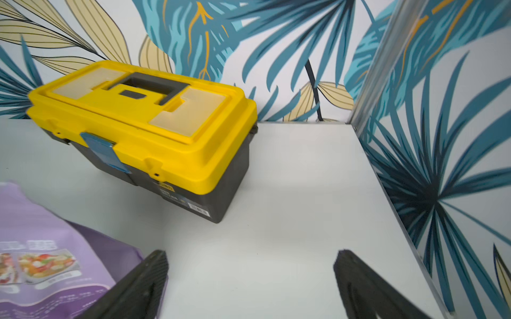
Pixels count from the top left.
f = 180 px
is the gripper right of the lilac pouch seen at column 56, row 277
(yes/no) yes
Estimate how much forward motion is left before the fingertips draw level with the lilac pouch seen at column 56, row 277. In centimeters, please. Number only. 3.3
